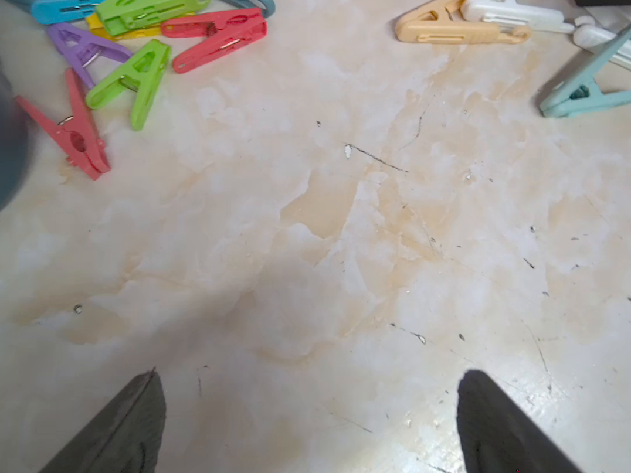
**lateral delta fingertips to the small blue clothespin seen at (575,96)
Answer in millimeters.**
Right 157 millimeters.

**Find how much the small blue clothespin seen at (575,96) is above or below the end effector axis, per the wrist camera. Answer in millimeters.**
Up 26 millimeters.

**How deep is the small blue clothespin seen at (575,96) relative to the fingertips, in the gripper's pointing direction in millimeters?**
160 millimeters.

